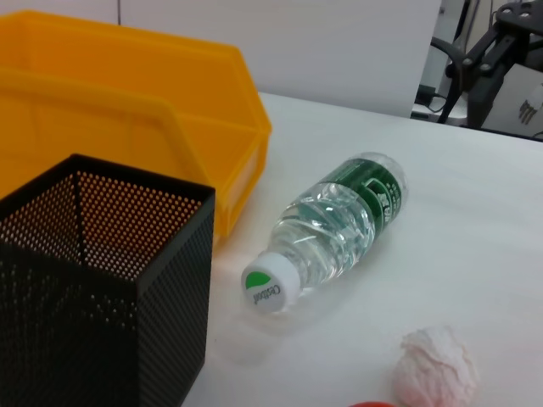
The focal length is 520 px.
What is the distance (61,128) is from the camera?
310 millimetres

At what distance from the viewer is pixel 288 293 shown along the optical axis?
0.288m

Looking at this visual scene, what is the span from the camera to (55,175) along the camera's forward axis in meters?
0.228

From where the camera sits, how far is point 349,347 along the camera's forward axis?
0.302 metres

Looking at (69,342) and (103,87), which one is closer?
(69,342)

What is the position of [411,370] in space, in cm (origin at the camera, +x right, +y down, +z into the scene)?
(7.6, 8.6, 27.2)

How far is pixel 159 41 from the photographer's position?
400 mm

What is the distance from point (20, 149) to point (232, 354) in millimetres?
183

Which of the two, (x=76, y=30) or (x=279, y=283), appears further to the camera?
(x=76, y=30)

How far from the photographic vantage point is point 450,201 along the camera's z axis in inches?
18.68

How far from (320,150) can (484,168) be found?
0.565 feet

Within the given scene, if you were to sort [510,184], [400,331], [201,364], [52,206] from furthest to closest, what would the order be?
[510,184] → [400,331] → [201,364] → [52,206]

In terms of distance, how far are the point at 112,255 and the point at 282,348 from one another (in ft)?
0.359

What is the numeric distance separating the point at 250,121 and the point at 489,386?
0.248 meters

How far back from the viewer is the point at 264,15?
64.7 centimetres

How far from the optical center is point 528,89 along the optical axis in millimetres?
2537

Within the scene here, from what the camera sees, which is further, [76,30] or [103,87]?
[76,30]

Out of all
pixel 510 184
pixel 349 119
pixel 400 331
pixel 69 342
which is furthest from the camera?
pixel 349 119

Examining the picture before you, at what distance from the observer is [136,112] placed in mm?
289

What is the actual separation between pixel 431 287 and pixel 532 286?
7.9 cm

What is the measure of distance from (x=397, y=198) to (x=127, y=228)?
0.680 ft

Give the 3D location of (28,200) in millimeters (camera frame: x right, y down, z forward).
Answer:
(-98, -2, 215)

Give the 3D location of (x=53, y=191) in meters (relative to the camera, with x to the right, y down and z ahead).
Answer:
(-0.093, -0.006, 0.230)
